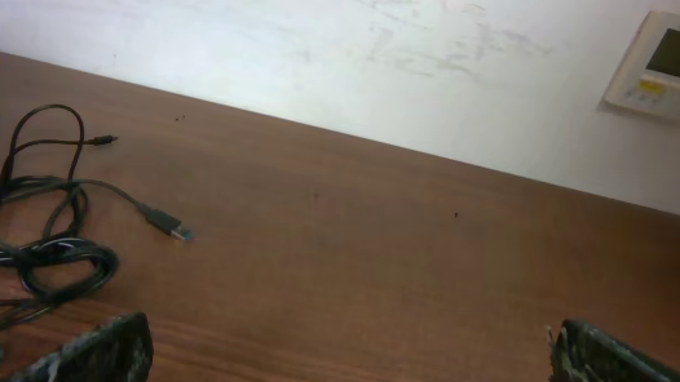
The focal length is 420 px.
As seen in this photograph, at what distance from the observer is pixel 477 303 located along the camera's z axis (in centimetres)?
36.8

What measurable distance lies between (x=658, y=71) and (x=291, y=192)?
1.654ft

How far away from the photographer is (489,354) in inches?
12.65

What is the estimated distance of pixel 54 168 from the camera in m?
0.407

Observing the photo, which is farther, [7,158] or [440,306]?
[7,158]

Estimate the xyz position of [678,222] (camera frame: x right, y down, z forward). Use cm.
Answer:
(51.7, 4.9, 61.5)

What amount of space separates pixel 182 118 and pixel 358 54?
248mm

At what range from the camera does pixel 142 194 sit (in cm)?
40.3

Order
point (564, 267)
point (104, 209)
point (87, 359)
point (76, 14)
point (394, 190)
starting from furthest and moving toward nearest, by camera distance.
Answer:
point (76, 14) > point (394, 190) > point (564, 267) > point (104, 209) > point (87, 359)

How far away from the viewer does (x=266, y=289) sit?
33.2 centimetres

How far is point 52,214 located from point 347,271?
24.8cm

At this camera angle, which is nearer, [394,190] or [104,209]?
[104,209]

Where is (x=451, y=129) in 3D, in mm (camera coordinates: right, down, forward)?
(165, -90, 609)

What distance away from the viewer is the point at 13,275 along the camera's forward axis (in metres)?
0.295

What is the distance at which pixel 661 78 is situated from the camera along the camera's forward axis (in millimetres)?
532

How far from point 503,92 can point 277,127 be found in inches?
12.62

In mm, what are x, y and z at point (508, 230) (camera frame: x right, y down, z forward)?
(200, 47, 490)

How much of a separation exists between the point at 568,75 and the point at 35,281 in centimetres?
62.1

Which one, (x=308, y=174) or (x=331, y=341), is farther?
(x=308, y=174)

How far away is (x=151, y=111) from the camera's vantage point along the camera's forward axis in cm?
55.1

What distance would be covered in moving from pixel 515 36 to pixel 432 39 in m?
0.108

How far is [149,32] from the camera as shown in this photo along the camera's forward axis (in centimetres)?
57.9

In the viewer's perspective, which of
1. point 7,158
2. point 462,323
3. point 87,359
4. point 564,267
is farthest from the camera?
point 564,267
